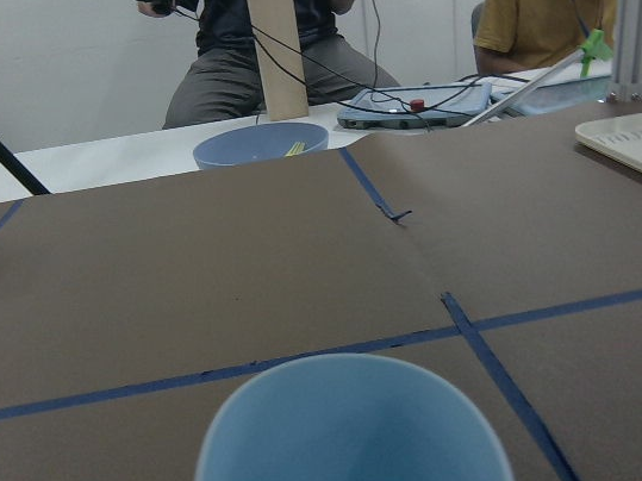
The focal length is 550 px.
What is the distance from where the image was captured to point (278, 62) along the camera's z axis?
121.9 centimetres

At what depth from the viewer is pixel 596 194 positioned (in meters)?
0.50

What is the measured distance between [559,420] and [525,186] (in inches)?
11.88

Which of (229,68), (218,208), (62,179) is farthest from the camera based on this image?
(229,68)

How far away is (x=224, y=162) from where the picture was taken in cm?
82.0

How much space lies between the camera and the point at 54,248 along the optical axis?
52.9cm

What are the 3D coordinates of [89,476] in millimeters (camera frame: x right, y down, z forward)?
(-116, 119, 278)

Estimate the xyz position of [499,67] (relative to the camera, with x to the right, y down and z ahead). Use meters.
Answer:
(0.569, -0.552, 1.767)

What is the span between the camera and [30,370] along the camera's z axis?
36.1 cm

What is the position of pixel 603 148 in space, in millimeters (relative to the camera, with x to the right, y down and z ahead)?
(291, -95, 576)

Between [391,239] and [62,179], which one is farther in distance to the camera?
[62,179]

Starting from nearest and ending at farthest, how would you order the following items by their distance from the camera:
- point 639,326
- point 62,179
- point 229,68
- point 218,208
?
point 639,326 → point 218,208 → point 62,179 → point 229,68

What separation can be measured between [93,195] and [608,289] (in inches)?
21.36

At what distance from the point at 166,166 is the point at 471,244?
2.526ft

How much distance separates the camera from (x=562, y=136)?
0.65 meters

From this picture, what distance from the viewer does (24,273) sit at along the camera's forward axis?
48.7 cm

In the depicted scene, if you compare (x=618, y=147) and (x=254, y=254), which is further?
(x=618, y=147)

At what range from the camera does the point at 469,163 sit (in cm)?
60.5

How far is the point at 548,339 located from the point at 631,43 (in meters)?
0.53

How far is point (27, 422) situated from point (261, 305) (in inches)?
6.35

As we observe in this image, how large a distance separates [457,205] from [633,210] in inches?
5.59

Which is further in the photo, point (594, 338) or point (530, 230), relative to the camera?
point (530, 230)

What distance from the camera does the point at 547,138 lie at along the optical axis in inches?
25.37
